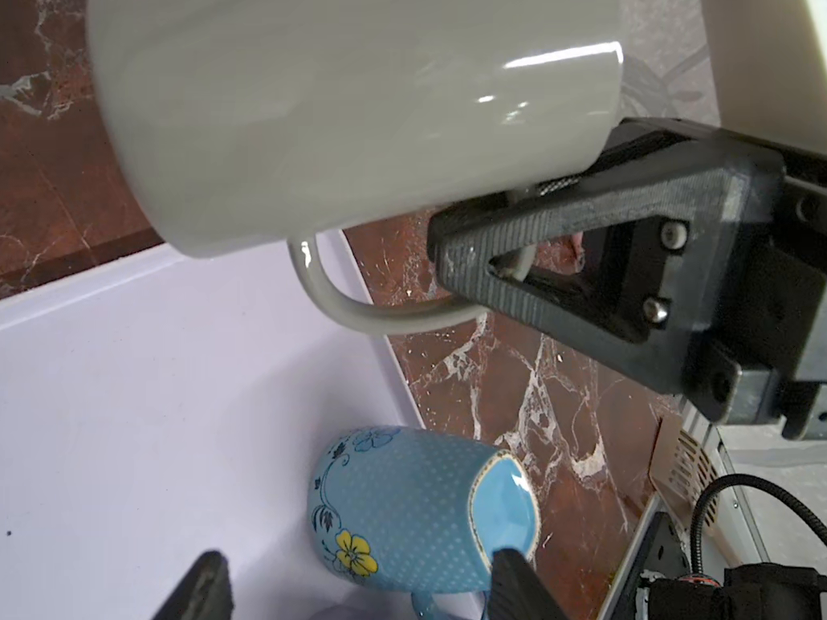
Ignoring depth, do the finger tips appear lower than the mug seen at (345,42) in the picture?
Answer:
Yes.
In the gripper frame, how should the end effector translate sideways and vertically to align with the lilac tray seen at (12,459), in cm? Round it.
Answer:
Left 14 centimetres, down 8 centimetres.
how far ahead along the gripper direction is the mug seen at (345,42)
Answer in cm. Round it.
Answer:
6 centimetres.
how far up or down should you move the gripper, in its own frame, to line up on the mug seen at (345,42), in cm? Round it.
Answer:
Up 8 centimetres.
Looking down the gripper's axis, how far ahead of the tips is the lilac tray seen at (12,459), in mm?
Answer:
106 millimetres.
